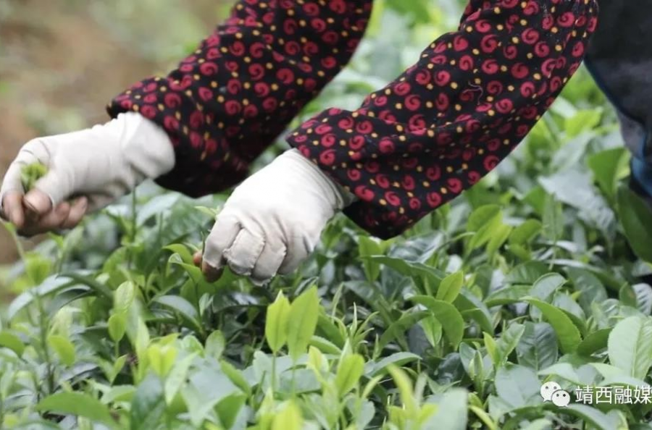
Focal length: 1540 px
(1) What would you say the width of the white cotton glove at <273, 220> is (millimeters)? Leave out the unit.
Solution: 83
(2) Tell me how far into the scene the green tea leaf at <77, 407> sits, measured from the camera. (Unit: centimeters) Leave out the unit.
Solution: 116
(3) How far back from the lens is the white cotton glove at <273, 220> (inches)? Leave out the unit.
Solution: 51
